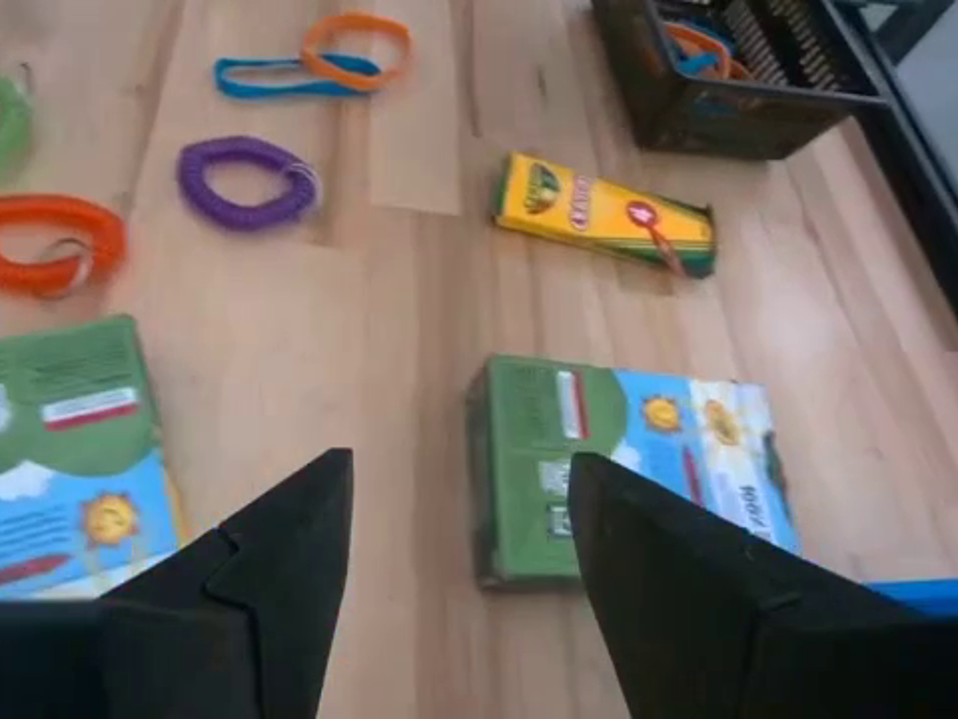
<question>how much do we translate the arm in the plane at right angles to the fingers to target the small yellow crayon pack at column 571, row 208
Answer in cm. Answer in JSON. Count right and up as positive.</question>
<answer>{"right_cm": 5.8, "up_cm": 2.0}</answer>
<question>how far in front of the tool tip is the small yellow crayon pack at column 571, row 208, along the approach
Answer in cm. Answer in JSON.</question>
<answer>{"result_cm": 19.0}</answer>
